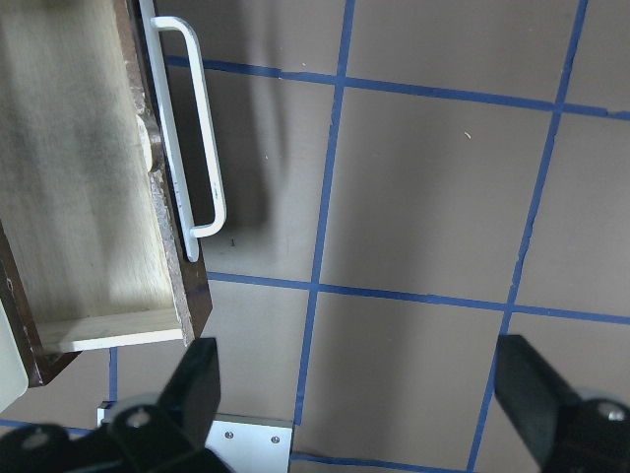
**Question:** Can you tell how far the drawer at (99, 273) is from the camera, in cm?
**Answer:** roughly 41.6 cm

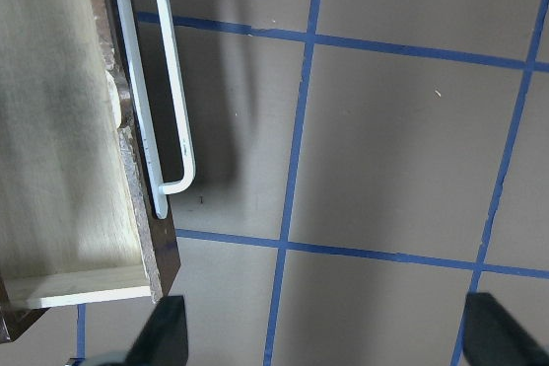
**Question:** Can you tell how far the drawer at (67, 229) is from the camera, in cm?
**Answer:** roughly 41.5 cm

